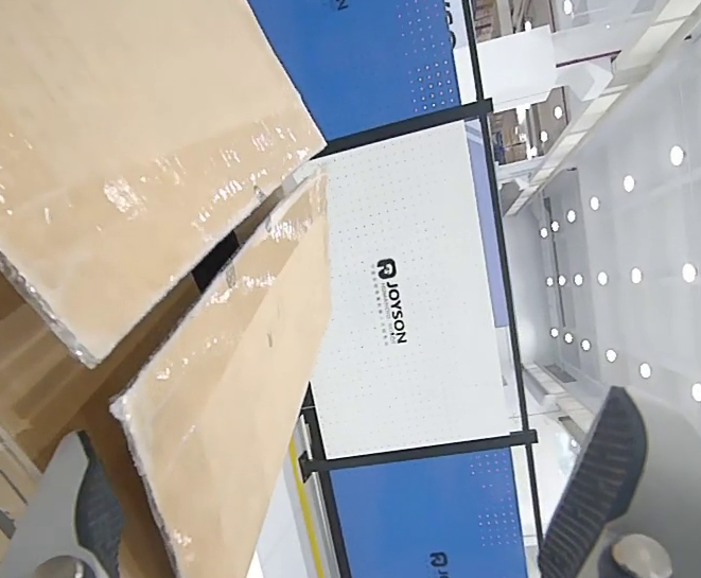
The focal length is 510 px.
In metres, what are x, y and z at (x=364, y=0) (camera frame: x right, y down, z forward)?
(0.039, -1.271, 2.495)

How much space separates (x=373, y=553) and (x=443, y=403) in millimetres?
886

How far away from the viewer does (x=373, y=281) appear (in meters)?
2.54

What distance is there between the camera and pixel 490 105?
2429 mm

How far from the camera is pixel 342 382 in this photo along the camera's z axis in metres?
2.57

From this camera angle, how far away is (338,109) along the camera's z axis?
8.399 feet

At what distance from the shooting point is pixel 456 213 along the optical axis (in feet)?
8.10

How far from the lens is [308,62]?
2.57 metres

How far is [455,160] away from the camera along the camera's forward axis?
8.087ft

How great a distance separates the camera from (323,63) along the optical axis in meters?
2.55

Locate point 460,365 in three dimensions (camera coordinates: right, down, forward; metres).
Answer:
(0.500, 0.404, 2.457)

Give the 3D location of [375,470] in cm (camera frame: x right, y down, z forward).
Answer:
(9.4, 96.3, 251.9)

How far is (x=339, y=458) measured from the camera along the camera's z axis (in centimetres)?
255.9
